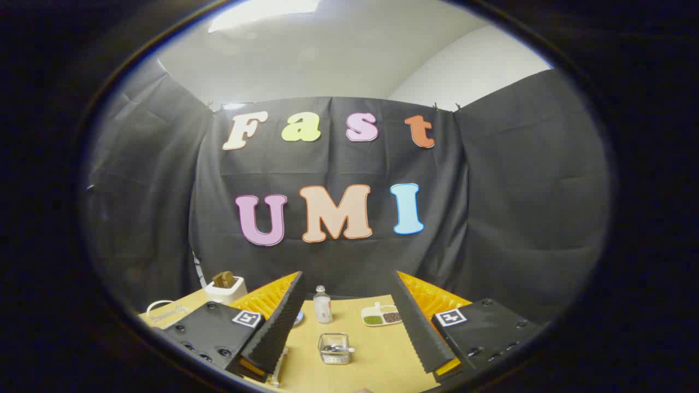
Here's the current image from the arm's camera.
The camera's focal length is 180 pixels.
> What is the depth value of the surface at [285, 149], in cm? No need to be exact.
101
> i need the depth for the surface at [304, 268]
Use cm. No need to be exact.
87
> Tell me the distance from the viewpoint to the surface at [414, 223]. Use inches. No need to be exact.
38
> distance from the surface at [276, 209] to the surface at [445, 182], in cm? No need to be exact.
104
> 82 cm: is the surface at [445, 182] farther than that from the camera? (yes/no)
Yes
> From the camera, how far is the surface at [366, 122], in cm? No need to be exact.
113
